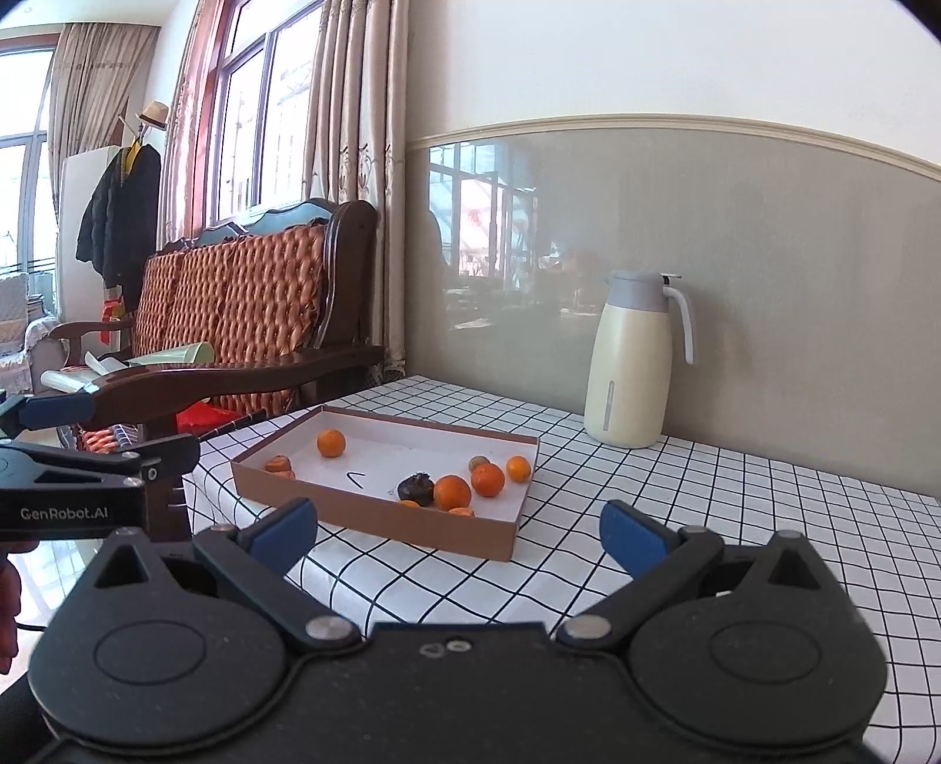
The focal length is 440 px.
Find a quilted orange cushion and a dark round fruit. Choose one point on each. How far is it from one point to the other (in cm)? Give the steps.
Quilted orange cushion: pixel (236, 294), depth ≈ 111.9 cm
Dark round fruit: pixel (416, 488), depth ≈ 47.7 cm
Difference across the image ≈ 71.4 cm
Depth difference = 111.9 − 47.7 = 64.2 cm
Total distance = √(difference across the image² + depth difference²) = √(71.4² + 64.2²) = 96.0 cm
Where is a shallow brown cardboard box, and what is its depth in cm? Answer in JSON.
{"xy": [377, 520], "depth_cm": 42.1}
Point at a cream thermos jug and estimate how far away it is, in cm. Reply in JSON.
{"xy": [633, 362], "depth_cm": 61.6}
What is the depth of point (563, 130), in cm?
71.1
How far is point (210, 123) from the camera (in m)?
1.663
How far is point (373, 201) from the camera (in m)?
0.939
